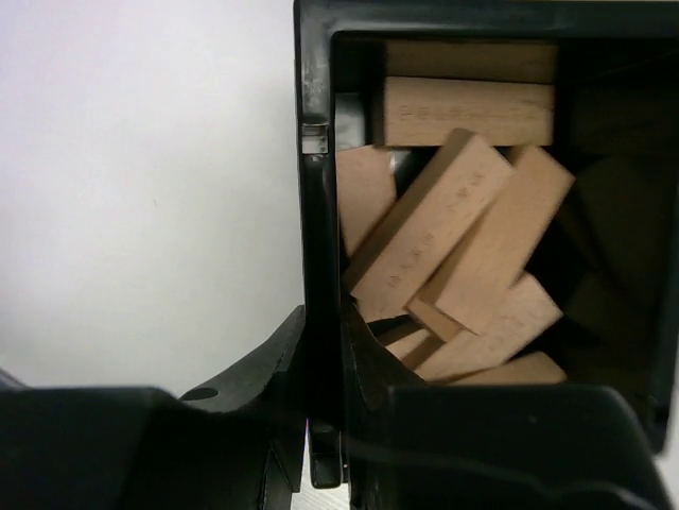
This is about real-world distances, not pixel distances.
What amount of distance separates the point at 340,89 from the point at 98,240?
201 millimetres

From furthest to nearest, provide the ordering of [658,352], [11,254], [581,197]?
[11,254] → [581,197] → [658,352]

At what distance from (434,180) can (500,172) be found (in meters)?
0.026

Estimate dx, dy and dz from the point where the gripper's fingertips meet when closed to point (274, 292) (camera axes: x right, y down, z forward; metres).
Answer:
(-0.035, 0.001, 0.100)

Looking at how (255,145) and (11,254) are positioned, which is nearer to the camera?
(255,145)

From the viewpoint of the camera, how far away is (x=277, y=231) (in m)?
0.240

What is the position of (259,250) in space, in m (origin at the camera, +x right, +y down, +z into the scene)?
(-0.048, -0.005, 0.246)

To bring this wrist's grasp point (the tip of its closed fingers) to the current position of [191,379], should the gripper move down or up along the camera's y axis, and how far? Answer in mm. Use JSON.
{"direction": "down", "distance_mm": 62}

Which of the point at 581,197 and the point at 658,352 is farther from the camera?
the point at 581,197

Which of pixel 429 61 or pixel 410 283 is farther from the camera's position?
pixel 410 283

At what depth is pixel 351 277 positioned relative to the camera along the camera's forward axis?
0.569 feet

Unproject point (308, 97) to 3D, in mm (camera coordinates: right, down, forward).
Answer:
(-9, -43, 112)

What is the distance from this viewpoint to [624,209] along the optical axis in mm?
152

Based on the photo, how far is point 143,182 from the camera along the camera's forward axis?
257 millimetres

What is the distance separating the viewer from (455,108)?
0.164 m

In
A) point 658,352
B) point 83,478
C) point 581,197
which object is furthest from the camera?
point 581,197

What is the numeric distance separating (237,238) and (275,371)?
0.173 m

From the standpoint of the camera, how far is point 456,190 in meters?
0.163

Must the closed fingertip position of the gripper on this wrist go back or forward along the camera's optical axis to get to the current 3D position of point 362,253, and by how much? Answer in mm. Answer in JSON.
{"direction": "forward", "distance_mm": 30}

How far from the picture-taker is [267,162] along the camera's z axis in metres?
0.233

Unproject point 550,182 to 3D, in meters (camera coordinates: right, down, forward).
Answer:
(0.087, -0.032, 0.174)

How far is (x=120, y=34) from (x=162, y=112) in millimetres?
50

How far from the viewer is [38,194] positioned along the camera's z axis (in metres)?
0.281

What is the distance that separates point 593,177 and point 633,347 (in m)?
0.066

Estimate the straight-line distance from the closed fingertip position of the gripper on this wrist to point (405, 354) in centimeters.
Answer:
5.6

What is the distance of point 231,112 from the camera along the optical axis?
0.232m

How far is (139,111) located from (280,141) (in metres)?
0.092
